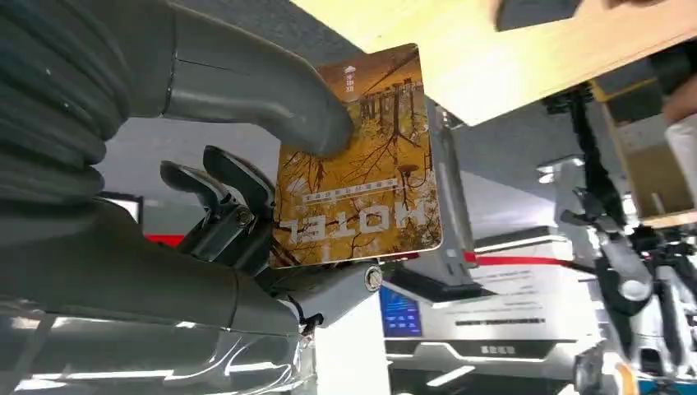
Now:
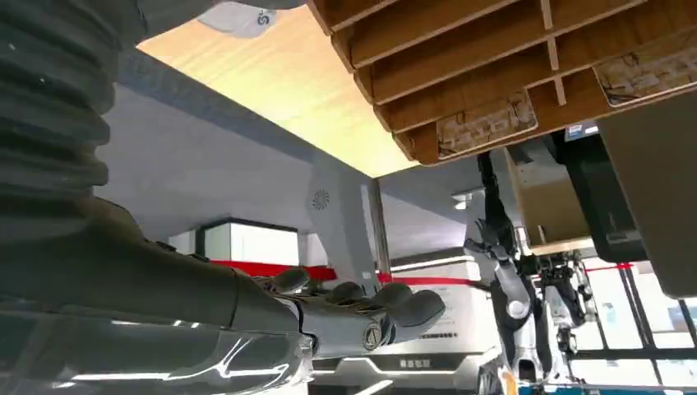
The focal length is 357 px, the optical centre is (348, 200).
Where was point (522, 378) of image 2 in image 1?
[645, 370]
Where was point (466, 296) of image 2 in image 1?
[553, 279]
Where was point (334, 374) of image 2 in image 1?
[412, 358]
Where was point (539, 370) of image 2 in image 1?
[668, 362]
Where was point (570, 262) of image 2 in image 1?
[690, 238]
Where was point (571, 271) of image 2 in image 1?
[691, 249]
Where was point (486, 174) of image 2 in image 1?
[583, 136]
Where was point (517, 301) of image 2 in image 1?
[634, 280]
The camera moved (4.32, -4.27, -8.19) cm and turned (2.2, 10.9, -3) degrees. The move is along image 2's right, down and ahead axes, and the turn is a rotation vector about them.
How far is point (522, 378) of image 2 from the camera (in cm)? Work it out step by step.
Same point in image 1: (645, 370)
Lens distortion: small
Without the rotation = (645, 370) rotated by (-2.2, -10.9, 3) degrees = (541, 377)
Parallax in x = 541 - 522 = 19 px
Pixels from centre = 541 - 348 = 193 px
Depth = (focal length · move right - pixels from centre · move ahead) / parallax = (357 · 4.32 - 193 · (-8.19)) / 19 = (1542.24 - (-1580.67)) / 19 = 3122.91 / 19 = 164.4 cm
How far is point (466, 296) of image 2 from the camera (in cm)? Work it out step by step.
Same point in image 1: (553, 279)
Lens distortion: small
Without the rotation = (553, 279) rotated by (-2.2, -10.9, 3) degrees = (468, 295)
Parallax in x = 468 - 466 = 2 px, too small to triangulate
Depth ≈ 715.5 cm
